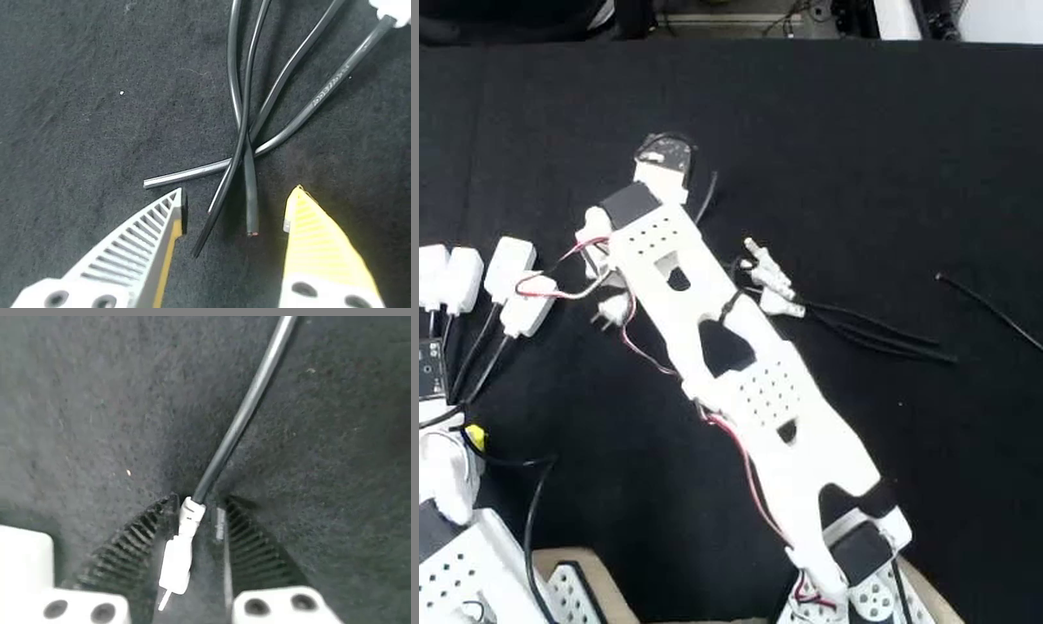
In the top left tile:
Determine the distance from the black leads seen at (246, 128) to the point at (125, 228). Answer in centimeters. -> approximately 7.1 centimeters
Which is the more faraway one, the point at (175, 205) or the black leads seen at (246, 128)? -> the black leads seen at (246, 128)
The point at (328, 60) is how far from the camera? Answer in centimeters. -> approximately 13.8 centimeters
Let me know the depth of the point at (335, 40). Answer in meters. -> approximately 0.138 meters
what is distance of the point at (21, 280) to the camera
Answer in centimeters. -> approximately 17.3 centimeters
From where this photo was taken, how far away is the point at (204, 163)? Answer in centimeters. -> approximately 14.9 centimeters
